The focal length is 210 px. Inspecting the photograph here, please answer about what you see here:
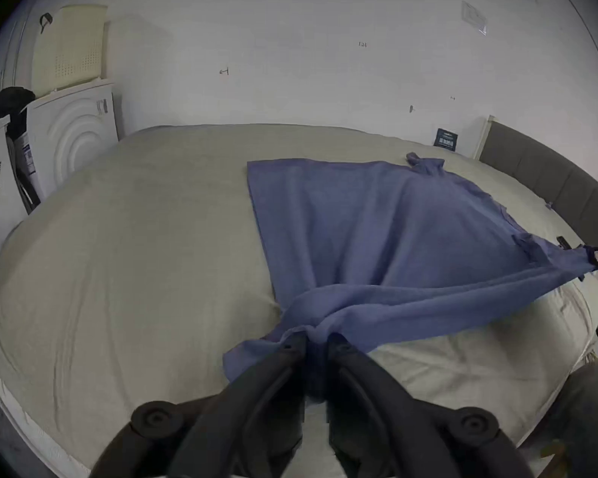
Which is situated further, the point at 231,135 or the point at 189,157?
the point at 231,135

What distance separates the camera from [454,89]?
0.823m

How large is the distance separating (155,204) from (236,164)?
189 millimetres

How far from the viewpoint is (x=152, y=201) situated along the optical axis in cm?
30.2

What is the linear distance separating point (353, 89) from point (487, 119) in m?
0.981

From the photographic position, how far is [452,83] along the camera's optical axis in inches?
31.53

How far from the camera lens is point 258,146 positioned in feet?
1.785

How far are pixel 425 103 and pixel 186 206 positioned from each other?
127.3 centimetres

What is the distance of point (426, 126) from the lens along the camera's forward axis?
3.233 ft

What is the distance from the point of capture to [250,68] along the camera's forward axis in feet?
2.580

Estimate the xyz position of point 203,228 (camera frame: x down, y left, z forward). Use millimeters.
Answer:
(-13, 121, 258)

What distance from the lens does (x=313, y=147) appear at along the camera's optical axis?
56.7 centimetres

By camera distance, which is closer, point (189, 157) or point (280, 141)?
point (189, 157)

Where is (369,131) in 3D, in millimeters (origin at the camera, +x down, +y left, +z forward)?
(-577, -365, 1014)

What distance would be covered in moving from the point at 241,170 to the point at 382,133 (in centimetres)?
94.9

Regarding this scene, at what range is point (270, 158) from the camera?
1.514 ft

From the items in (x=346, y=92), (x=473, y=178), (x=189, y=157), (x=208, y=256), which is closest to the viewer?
(x=208, y=256)

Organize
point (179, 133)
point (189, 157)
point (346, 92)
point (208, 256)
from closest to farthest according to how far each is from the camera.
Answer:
point (208, 256), point (189, 157), point (179, 133), point (346, 92)

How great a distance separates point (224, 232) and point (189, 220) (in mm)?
63

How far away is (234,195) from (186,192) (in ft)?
0.286

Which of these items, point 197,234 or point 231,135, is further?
point 231,135

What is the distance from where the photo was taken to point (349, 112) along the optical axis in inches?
37.43

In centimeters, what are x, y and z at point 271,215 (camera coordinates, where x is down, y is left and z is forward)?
(-3.0, 3.6, 27.6)
